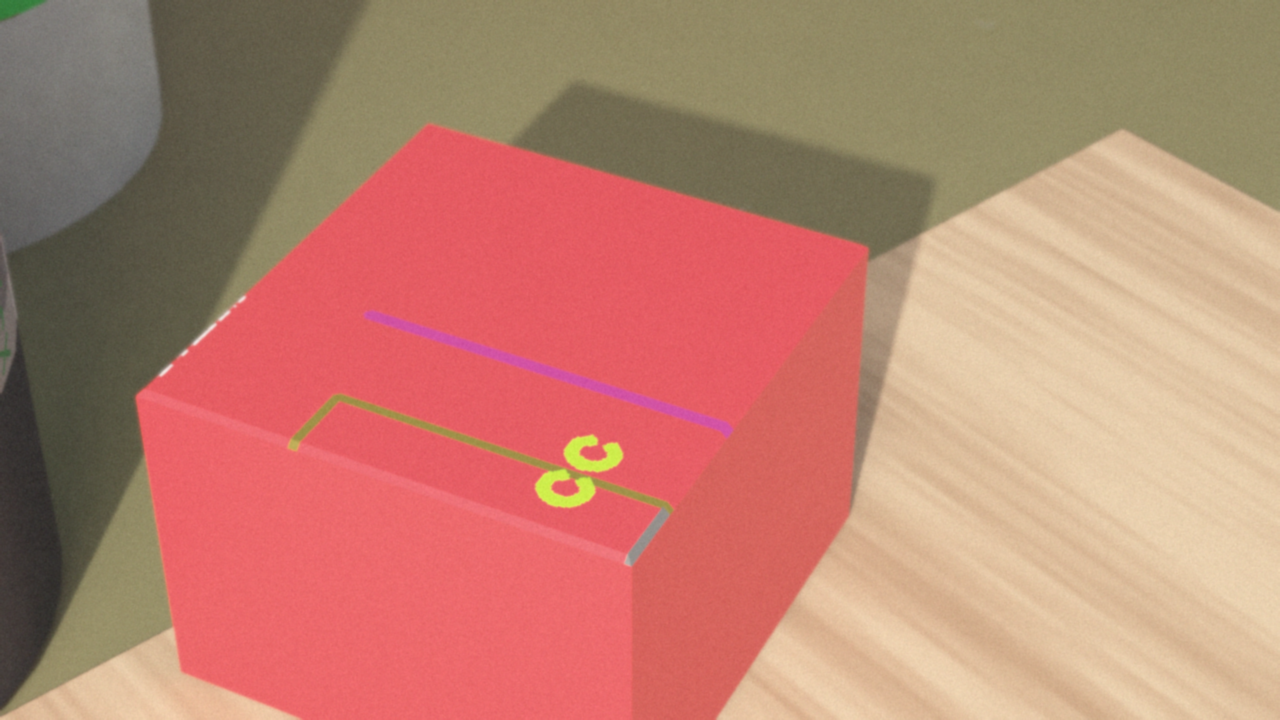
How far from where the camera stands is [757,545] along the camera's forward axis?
29.7 centimetres

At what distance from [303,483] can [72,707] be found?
0.174 feet

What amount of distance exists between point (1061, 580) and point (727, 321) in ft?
0.22

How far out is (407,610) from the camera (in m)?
0.28

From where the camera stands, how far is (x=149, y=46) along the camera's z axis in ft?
1.33

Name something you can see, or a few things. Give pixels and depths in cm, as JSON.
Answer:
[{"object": "box", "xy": [508, 448], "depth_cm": 27.2}]

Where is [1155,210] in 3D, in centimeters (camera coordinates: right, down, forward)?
(8.4, -2.4, 39.3)

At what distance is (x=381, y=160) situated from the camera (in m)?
0.41

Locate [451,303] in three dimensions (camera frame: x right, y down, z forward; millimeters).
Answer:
(-23, -7, 294)

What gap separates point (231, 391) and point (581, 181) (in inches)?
2.33

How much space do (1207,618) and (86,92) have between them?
0.629 feet

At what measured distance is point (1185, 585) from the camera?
1.059 ft

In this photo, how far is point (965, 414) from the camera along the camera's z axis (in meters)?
0.35

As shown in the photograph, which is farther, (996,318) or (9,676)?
(996,318)

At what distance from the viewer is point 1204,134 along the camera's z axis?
0.41 metres

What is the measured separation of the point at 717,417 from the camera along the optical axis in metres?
0.28

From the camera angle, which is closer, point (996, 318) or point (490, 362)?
point (490, 362)

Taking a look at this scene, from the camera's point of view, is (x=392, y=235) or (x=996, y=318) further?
(x=996, y=318)
